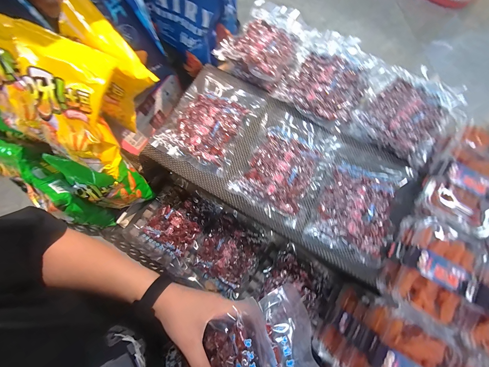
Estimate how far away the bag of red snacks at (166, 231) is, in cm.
61.0
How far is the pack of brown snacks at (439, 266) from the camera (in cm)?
36.8
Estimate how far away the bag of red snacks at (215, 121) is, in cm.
52.6
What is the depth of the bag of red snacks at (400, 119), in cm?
51.4
